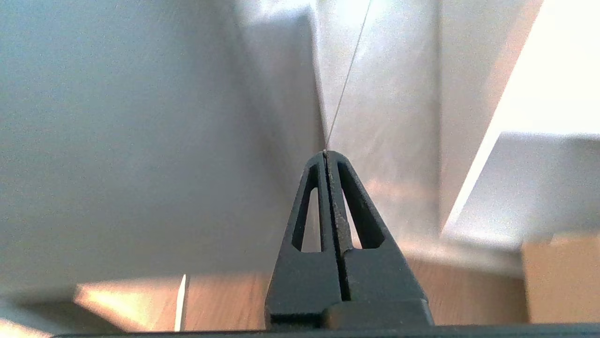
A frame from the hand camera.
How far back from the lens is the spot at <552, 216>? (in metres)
0.671 metres.

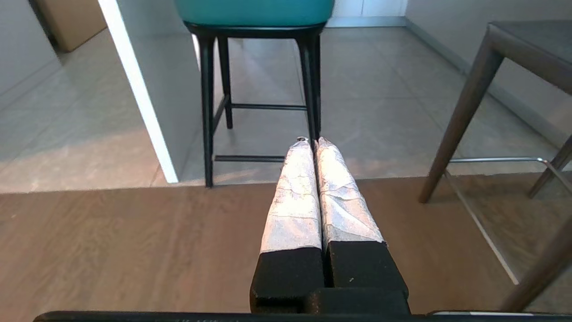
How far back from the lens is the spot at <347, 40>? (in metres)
2.189 metres.

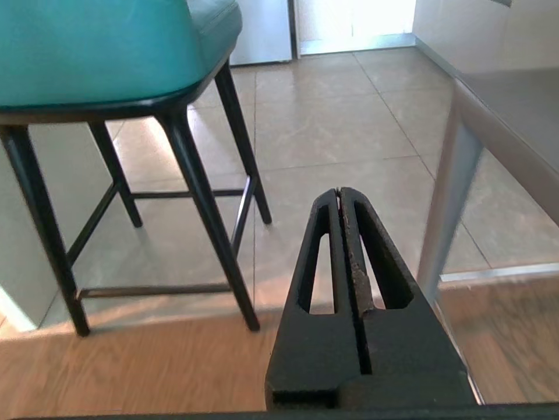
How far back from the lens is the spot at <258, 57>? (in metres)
2.180 metres.

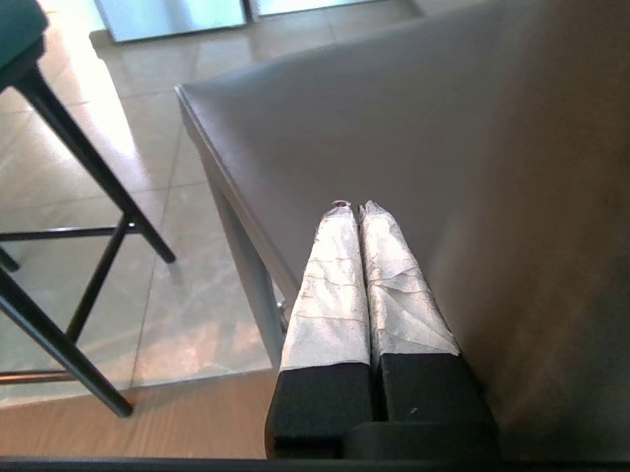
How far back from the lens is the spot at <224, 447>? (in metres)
0.714 metres.

